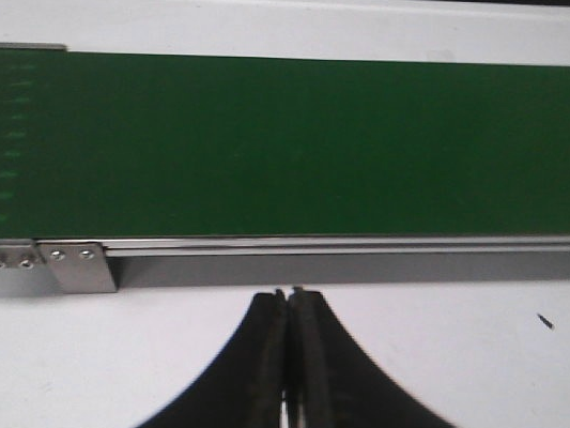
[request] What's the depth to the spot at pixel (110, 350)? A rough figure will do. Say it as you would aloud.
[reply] Thirty-three centimetres.
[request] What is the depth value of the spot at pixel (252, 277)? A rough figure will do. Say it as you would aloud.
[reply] Thirty-seven centimetres.
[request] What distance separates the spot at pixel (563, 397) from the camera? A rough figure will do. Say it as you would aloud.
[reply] Thirty-five centimetres.
